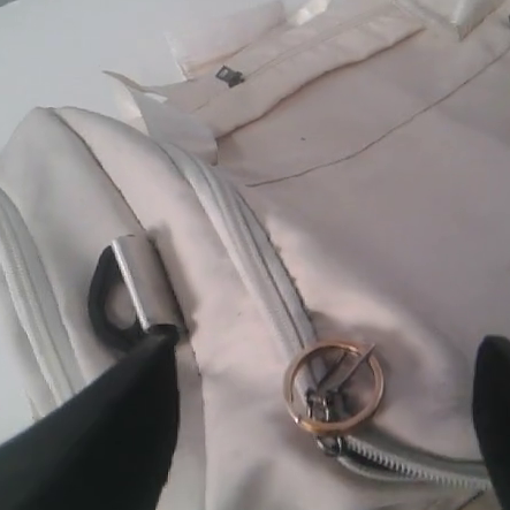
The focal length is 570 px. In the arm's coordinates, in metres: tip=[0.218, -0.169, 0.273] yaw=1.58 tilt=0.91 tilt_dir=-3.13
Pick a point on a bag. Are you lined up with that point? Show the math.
Bag: pixel (406, 184)
Where the gripper would land if it went straight down: (325, 427)
Offset right in the image ≈ 0.053 m
Offset up in the image ≈ 0.171 m
Image right, in the arm's axes = (cos(yaw), sin(yaw)) = (cos(1.58), sin(1.58)) = (-0.009, 1.000)
Image up, in the arm's axes = (-sin(yaw), cos(yaw)) = (-1.000, -0.009)
Move = offset right · image right + offset up · image up = 0.053 · (-0.009, 1.000) + 0.171 · (-1.000, -0.009) = (-0.171, 0.051) m
Target = tip + move = (0.218, -0.169) + (-0.171, 0.051) = (0.047, -0.118) m
Length of the move = √((-0.171)² + 0.051²) = 0.178 m
Lined up (within 0.02 m)? 0.178 ≥ 0.02, so no
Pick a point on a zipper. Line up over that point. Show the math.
Zipper: pixel (30, 290)
Where the gripper would land if it went straight down: (325, 427)
Offset right in the image ≈ -0.106 m
Offset up in the image ≈ 0.052 m
Image right, in the arm's axes = (cos(yaw), sin(yaw)) = (cos(1.58), sin(1.58)) = (-0.009, 1.000)
Image up, in the arm's axes = (-sin(yaw), cos(yaw)) = (-1.000, -0.009)
Move = offset right · image right + offset up · image up = -0.106 · (-0.009, 1.000) + 0.052 · (-1.000, -0.009) = (-0.051, -0.106) m
Target = tip + move = (0.218, -0.169) + (-0.051, -0.106) = (0.167, -0.275) m
Length of the move = √((-0.051)² + (-0.106)²) = 0.118 m
Lined up to begin with (within 0.02 m)? 0.118 ≥ 0.02, so no
